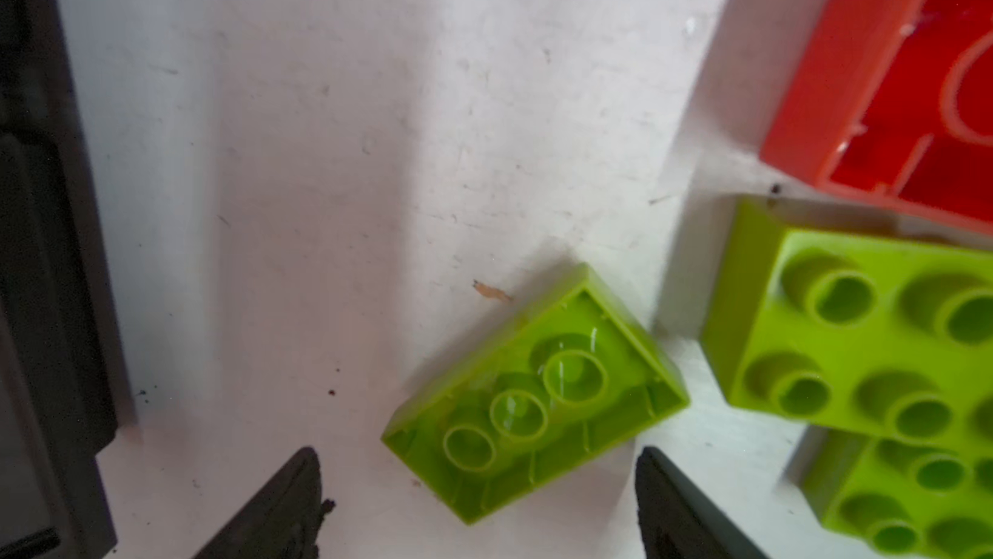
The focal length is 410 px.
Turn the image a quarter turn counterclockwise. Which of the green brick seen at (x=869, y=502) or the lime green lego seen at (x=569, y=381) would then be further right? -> the green brick
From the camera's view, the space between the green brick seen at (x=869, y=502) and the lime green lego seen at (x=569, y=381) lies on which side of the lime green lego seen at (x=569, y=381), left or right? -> right
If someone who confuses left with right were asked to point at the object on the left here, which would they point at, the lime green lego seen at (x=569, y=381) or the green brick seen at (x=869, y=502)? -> the green brick
